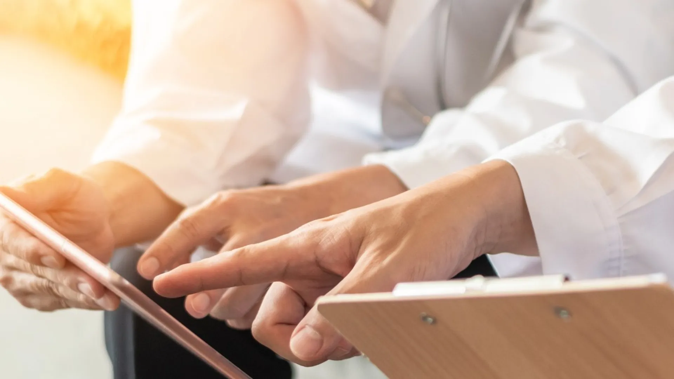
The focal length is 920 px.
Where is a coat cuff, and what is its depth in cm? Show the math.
Location: (565, 214)
Edge pixels: (527, 139), (597, 277)
Size in pixels = sqrt((597 - 527)^2 + (277 - 139)^2) = 155 px
Physical size: about 11.3 cm
Depth = focal length * physical size / size in pixels = 920 * 11.3 / 155 = 67.1 cm
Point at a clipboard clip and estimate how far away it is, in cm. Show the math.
Location: (479, 286)
Edge pixels: (393, 290), (568, 280)
Size in pixels = sqrt((568 - 393)^2 + (290 - 280)^2) = 175 px
Physical size: about 8.7 cm
Depth = focal length * physical size / size in pixels = 920 * 8.7 / 175 = 45.7 cm
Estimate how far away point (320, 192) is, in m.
0.852
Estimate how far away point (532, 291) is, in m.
0.435
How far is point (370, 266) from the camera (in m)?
0.570
